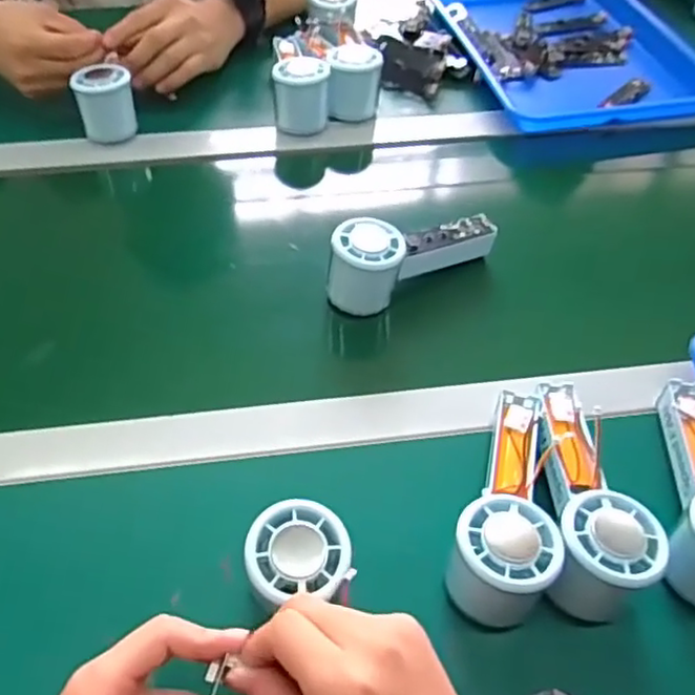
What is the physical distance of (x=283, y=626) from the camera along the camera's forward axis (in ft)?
1.036

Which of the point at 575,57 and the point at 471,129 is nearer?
the point at 471,129

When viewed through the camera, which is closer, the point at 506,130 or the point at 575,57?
the point at 506,130

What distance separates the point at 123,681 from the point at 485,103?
678 millimetres

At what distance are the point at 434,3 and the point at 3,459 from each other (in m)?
0.755

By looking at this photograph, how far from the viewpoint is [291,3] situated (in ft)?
2.699

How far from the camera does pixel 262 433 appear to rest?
0.474 metres

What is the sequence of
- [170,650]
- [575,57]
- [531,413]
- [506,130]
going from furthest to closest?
[575,57]
[506,130]
[531,413]
[170,650]

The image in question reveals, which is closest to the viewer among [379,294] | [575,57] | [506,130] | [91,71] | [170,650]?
[170,650]

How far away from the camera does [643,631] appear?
1.388 ft

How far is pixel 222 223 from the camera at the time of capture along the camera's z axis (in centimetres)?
111.9

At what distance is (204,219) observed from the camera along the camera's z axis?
110.6 centimetres

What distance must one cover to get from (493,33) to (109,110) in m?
0.463

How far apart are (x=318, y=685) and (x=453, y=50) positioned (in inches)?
27.85

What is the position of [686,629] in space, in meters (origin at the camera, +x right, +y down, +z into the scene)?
(0.201, 0.168, 0.423)

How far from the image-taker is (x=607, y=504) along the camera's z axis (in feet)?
1.324

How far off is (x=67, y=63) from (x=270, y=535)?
1.722 ft

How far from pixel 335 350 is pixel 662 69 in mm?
519

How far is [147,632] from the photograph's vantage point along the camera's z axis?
0.322 meters

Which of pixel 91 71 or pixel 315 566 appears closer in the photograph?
pixel 315 566

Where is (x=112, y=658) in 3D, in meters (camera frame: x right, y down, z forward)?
(-0.110, 0.146, 0.314)

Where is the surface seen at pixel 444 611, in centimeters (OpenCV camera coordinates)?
(5.8, 15.9, 41.6)

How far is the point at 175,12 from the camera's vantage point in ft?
2.265
